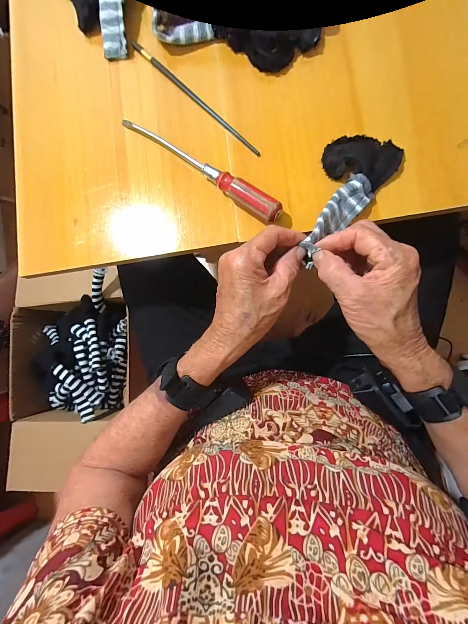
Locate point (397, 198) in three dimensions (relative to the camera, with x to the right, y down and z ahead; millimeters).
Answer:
(184, -128, 304)

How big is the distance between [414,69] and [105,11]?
0.392 m

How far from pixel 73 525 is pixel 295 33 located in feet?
1.805

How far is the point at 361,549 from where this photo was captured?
180 millimetres

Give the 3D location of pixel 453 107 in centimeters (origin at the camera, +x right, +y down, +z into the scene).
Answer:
(24.5, -22.8, 30.1)

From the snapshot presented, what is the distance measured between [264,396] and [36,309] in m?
0.649

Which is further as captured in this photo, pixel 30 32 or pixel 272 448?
pixel 30 32

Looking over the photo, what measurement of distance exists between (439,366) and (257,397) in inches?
6.78

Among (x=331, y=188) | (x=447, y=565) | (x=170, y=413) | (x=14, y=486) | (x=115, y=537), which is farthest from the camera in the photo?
(x=14, y=486)

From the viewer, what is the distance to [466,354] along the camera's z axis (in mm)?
734

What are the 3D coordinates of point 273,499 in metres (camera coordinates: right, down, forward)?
(0.030, 0.141, 0.204)

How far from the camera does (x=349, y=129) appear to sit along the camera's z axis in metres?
0.313

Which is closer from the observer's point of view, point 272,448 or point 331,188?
point 272,448

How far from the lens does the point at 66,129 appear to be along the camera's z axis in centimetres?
37.4

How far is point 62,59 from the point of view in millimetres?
384

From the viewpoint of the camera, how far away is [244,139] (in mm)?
332

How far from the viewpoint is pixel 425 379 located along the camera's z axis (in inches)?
8.89

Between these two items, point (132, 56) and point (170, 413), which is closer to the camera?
point (170, 413)

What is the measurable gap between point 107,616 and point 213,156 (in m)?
0.414

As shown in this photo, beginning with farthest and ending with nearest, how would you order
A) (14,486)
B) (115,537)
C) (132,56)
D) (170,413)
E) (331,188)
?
1. (14,486)
2. (132,56)
3. (331,188)
4. (170,413)
5. (115,537)

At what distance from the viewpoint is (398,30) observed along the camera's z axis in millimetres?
321

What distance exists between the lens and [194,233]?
339 millimetres

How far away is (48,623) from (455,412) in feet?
1.052
